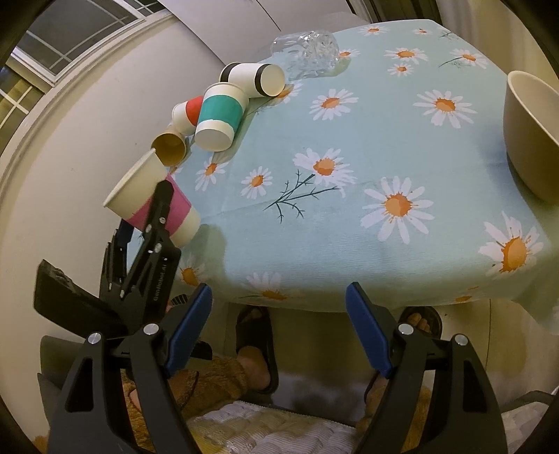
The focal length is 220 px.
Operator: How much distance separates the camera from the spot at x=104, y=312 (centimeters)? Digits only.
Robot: 10.9
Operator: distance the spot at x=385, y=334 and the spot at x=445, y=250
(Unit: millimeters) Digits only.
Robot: 81
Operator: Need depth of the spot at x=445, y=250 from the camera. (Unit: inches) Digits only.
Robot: 4.2
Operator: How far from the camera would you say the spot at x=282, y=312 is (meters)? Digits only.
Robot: 0.595
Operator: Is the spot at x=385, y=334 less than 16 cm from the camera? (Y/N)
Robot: Y.
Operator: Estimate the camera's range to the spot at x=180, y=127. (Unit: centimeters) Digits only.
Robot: 34.0
